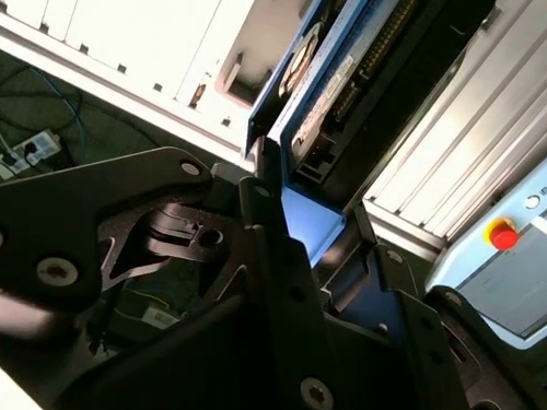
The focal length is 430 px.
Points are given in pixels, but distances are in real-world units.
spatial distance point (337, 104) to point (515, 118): 43.7 cm.
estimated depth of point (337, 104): 13.4 cm.
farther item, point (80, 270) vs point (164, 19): Point (164, 19).
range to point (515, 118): 48.4 cm.
